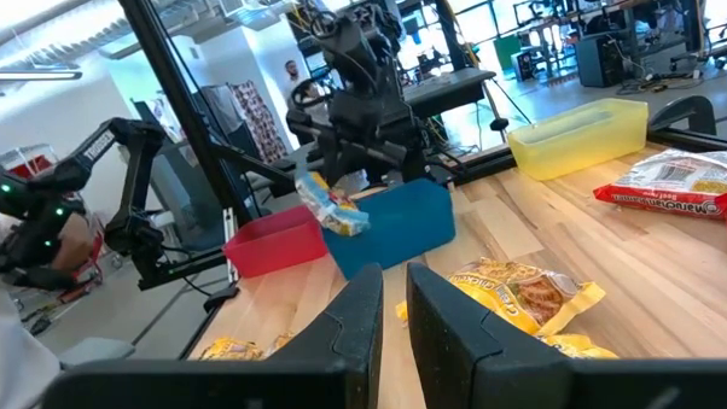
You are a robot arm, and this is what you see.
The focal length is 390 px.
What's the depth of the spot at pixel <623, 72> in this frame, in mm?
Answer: roughly 3899 mm
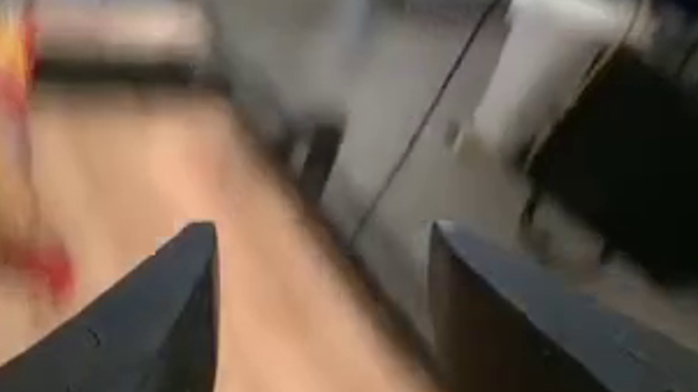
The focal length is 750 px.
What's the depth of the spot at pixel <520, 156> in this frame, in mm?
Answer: roughly 2917 mm
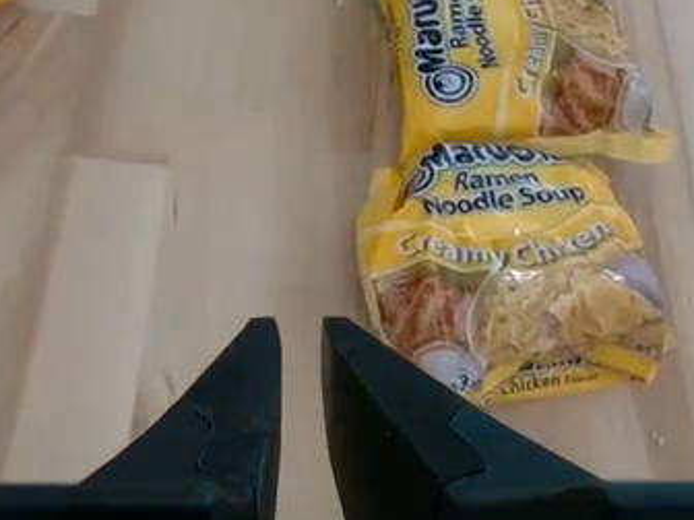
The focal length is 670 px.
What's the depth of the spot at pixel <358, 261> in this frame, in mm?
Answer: roughly 278 mm
